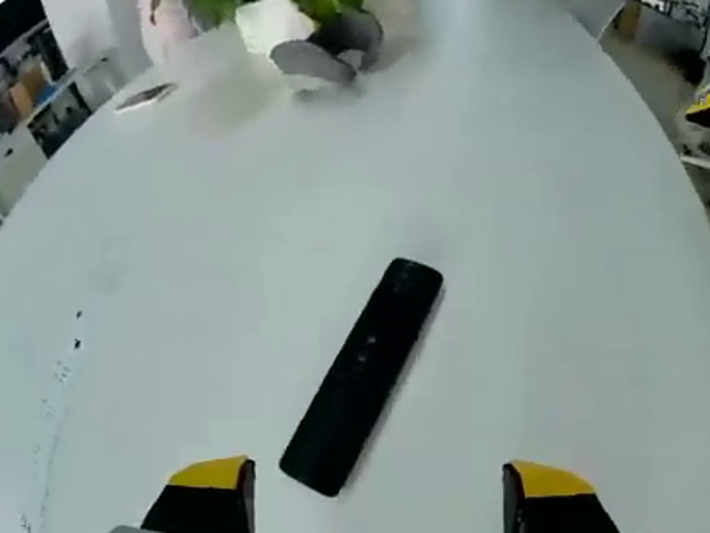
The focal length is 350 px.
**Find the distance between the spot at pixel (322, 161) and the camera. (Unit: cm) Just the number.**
31.9

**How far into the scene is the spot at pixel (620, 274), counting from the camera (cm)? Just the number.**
21.0

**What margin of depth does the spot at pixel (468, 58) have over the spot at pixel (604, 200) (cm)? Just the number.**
18.9

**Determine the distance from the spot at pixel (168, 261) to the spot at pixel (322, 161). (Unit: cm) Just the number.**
16.9

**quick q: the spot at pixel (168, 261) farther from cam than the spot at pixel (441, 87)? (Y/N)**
N.

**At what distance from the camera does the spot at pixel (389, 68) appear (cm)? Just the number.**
43.3

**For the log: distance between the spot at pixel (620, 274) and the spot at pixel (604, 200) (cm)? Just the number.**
8.4

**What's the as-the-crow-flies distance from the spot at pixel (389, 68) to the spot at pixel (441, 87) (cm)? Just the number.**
9.6

